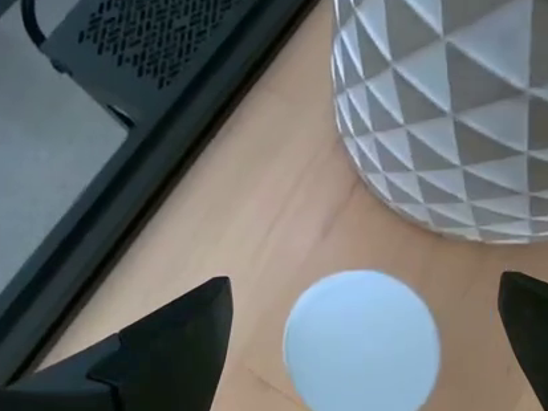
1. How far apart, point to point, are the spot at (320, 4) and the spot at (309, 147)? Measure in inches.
2.8 in
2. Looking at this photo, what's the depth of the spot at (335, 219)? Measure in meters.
0.174 m
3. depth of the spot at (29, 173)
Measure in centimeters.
115.5 cm
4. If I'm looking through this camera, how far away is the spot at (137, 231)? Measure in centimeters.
18.3 cm
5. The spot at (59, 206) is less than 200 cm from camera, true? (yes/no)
yes
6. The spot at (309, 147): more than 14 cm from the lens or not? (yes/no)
yes
